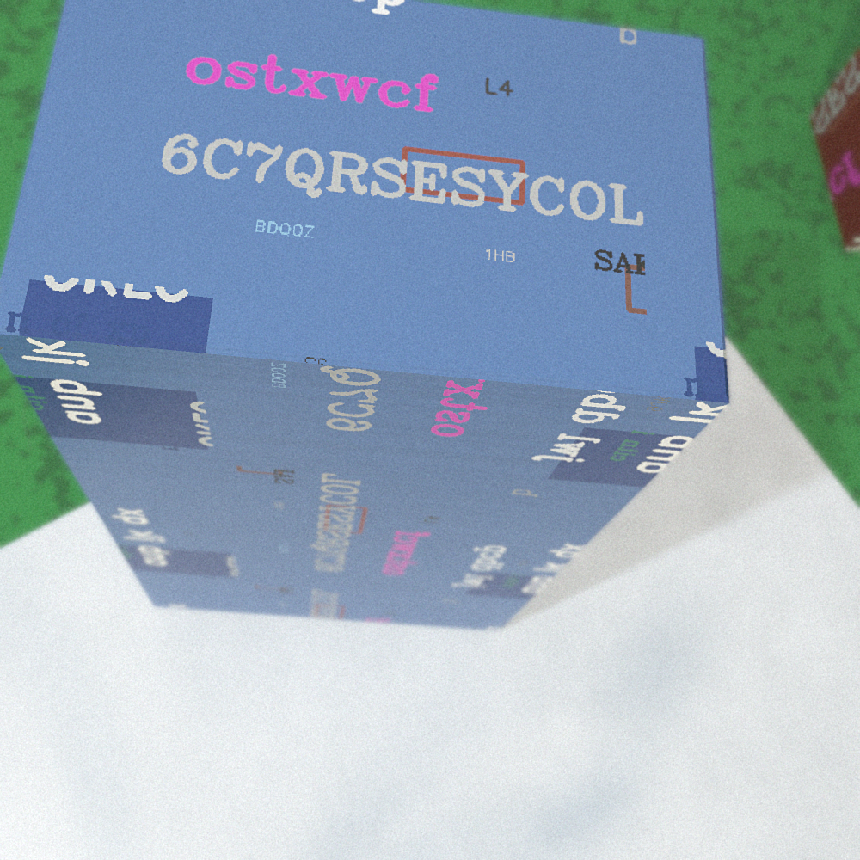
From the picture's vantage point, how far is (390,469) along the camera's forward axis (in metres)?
0.16

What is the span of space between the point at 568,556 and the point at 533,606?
0.08 m

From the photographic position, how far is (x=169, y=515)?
7.57 inches

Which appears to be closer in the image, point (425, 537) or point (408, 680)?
point (425, 537)

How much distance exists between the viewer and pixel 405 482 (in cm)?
16.8

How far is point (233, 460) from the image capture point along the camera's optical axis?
16.2 centimetres

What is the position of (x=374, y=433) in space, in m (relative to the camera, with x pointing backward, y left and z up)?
(-0.148, 0.008, 0.000)

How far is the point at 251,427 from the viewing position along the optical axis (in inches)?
5.86

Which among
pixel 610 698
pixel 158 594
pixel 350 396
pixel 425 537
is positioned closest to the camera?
pixel 350 396

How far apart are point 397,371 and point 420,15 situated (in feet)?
0.19

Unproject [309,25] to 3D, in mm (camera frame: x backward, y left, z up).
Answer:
(-146, 17, 58)

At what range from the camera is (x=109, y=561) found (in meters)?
0.28

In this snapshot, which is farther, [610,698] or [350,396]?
[610,698]

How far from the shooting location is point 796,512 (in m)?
0.31

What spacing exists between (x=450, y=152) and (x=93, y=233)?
4.9 centimetres

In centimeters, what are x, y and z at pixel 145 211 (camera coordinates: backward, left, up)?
(-13.2, 3.7, 2.8)

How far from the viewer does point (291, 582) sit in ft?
0.78

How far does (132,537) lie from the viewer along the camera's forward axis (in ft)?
0.68

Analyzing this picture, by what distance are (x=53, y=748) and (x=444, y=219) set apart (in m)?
0.19

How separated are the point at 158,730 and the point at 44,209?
170mm

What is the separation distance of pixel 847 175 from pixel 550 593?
177mm

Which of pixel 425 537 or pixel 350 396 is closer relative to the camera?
pixel 350 396

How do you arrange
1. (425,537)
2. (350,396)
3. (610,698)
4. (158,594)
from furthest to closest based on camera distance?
1. (610,698)
2. (158,594)
3. (425,537)
4. (350,396)
